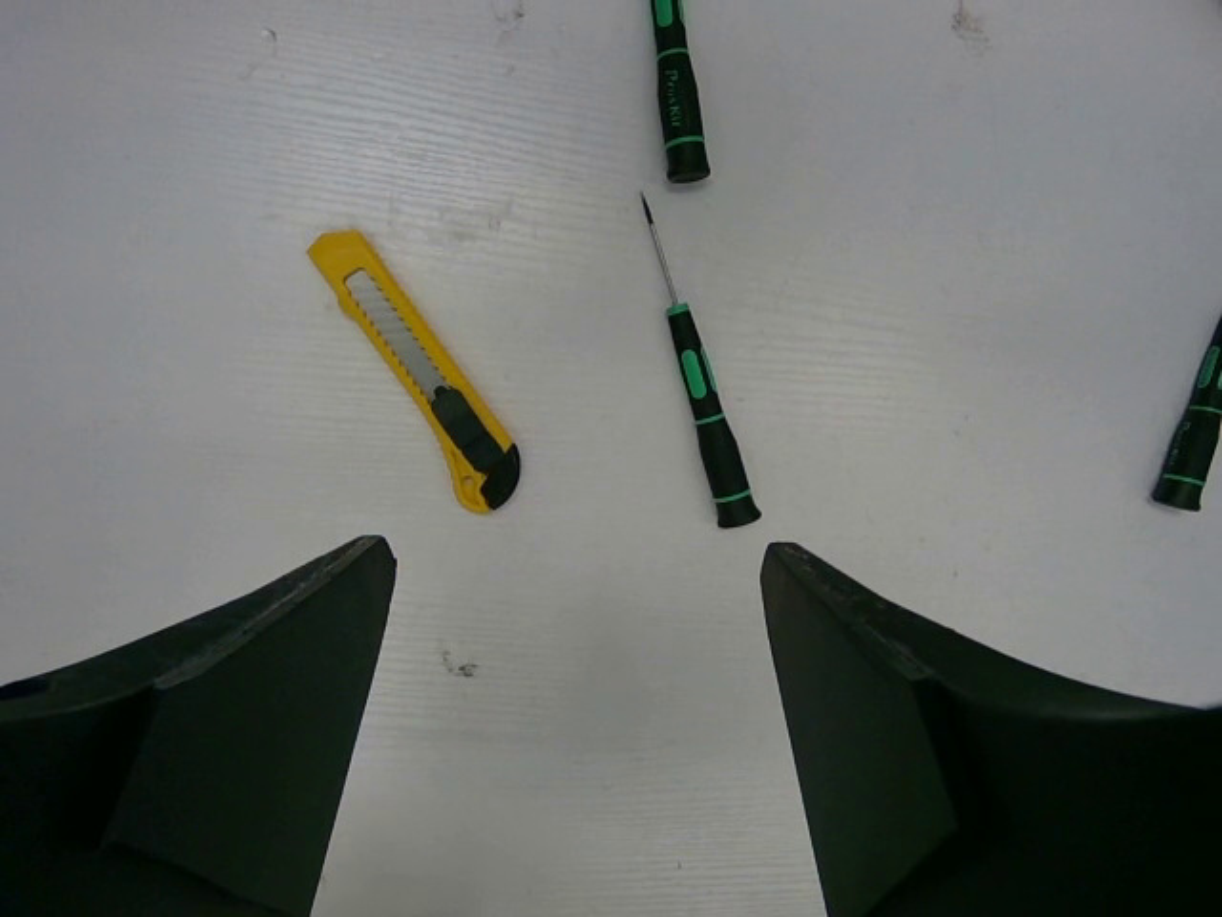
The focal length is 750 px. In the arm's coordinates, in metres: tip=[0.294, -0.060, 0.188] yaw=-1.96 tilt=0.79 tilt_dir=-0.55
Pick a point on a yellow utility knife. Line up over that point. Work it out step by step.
Yellow utility knife: pixel (478, 447)
Spot straight below the gripper: (525, 470)
Gap right in the picture ≈ -0.019 m
Gap up in the picture ≈ 0.009 m
Picture right, in the arm's axes = (cos(yaw), sin(yaw)) = (cos(-1.96), sin(-1.96)) = (-0.379, -0.925)
Picture up, in the arm's axes = (-sin(yaw), cos(yaw)) = (0.925, -0.379)
Move = gap right * picture right + gap up * picture up = -0.019 * (-0.379, -0.925) + 0.009 * (0.925, -0.379) = (0.016, 0.014) m
Target = tip + move = (0.294, -0.060) + (0.016, 0.014) = (0.310, -0.046) m
Length of the move = sqrt(0.016^2 + 0.014^2) = 0.021 m
Lined up before moving (within 0.02 m)? 0.021 >= 0.02, so no
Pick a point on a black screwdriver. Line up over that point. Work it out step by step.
Black screwdriver: pixel (1186, 469)
Spot straight below the gripper: (525, 470)
Gap right in the picture ≈ 0.310 m
Gap up in the picture ≈ 0.000 m
Picture right, in the arm's axes = (cos(yaw), sin(yaw)) = (cos(-1.96), sin(-1.96)) = (-0.379, -0.925)
Picture up, in the arm's axes = (-sin(yaw), cos(yaw)) = (0.925, -0.379)
Move = gap right * picture right + gap up * picture up = 0.310 * (-0.379, -0.925) + 0.000 * (0.925, -0.379) = (-0.117, -0.287) m
Target = tip + move = (0.294, -0.060) + (-0.117, -0.287) = (0.177, -0.347) m
Length of the move = sqrt((-0.117)^2 + (-0.287)^2) = 0.310 m
Lined up before moving (within 0.02 m)? 0.310 >= 0.02, so no
